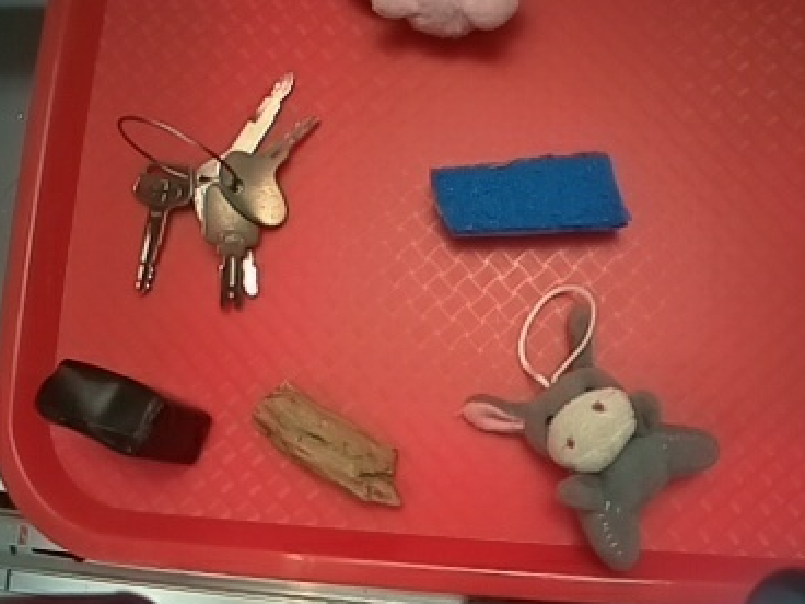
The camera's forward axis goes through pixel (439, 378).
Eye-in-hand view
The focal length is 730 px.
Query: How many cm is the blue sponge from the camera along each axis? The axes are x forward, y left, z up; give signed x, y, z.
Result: (27.0, -3.4, 6.8)
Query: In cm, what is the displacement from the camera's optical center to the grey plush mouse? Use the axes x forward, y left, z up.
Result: (24.1, -5.4, -2.2)
